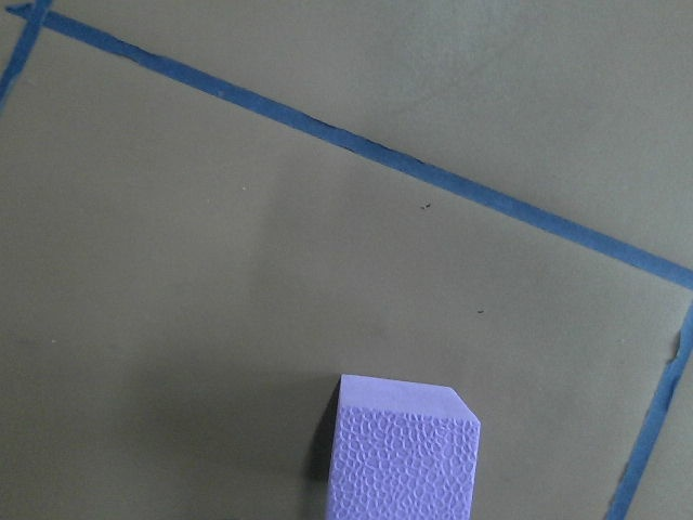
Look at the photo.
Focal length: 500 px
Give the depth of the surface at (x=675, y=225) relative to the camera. Its depth is about 273 millimeters.
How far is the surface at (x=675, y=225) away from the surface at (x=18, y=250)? Just about 361 millimeters.
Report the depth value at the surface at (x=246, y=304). It's about 274 millimeters away.
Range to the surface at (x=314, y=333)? Around 273 millimeters.
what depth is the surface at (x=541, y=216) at Maybe 274 millimeters.
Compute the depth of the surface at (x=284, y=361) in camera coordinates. Approximately 273 millimeters.
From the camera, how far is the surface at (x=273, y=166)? It's about 275 millimeters away.
